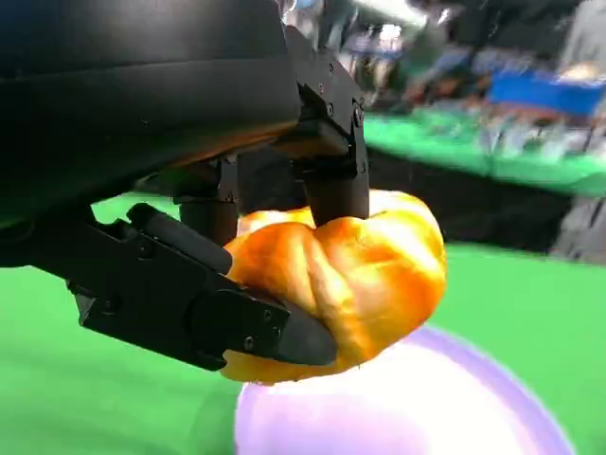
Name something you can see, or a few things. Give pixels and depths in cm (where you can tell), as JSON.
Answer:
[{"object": "bread", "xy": [359, 275]}, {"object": "plate", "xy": [427, 408], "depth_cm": 26.2}]

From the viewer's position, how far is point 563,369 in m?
0.32

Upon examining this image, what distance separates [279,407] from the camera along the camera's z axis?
0.25m

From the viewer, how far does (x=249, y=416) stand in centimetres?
23.3

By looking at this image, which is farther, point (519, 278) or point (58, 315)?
point (519, 278)

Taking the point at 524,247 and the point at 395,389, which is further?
the point at 524,247

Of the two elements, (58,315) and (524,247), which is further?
(524,247)

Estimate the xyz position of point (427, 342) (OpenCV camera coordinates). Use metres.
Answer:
(0.102, 0.098, 0.319)

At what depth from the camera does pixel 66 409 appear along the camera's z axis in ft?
0.77

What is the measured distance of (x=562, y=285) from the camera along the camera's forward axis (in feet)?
1.51

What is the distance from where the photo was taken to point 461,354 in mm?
304

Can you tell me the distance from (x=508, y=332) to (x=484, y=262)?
0.533 ft

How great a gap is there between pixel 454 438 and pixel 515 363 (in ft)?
0.38

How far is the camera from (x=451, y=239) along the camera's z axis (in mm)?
843

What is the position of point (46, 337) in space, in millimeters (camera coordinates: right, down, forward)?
(-206, 86, 291)

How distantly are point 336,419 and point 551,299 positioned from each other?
324 millimetres

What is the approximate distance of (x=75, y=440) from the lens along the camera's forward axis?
21.6 centimetres

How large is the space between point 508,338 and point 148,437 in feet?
1.02
